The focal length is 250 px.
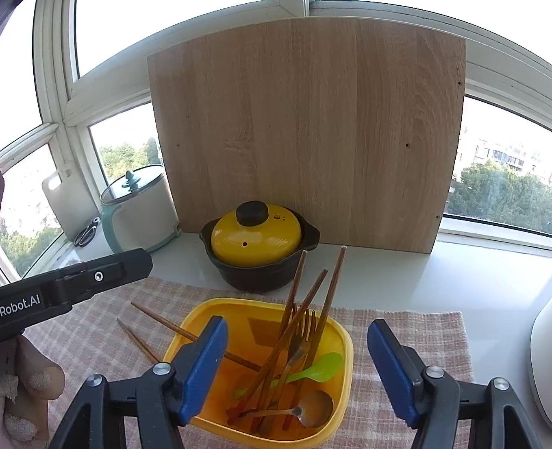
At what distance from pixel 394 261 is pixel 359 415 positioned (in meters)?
0.29

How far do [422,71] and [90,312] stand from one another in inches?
28.48

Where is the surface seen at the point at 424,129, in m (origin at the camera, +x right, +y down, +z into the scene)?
(0.226, -0.156, 0.322)

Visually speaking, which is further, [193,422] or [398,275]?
[398,275]

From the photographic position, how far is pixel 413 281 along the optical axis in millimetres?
380

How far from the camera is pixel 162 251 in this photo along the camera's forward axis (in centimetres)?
52.2

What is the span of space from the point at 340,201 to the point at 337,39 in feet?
0.91

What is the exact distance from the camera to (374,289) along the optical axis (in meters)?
0.38

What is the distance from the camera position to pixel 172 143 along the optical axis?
45.5 centimetres

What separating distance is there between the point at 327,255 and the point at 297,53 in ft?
1.17

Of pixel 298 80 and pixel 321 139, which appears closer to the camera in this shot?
pixel 298 80

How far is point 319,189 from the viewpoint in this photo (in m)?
0.43

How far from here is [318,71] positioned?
32.6cm

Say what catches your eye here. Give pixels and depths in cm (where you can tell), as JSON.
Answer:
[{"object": "pink checked cloth", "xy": [395, 325]}, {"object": "yellow-lidded black pot", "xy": [259, 247], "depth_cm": 35.4}, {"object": "fork", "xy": [307, 333], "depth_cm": 19.4}, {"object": "metal spoon", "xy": [314, 408], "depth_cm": 15.5}, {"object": "green spoon", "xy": [322, 367], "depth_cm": 18.3}, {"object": "leaning wooden board", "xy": [309, 142], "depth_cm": 39.1}]

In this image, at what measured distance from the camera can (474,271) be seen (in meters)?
0.37

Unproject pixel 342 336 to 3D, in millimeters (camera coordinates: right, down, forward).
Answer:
(51, 86, 175)

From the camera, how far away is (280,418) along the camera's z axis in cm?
22.6

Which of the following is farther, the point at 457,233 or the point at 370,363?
the point at 457,233
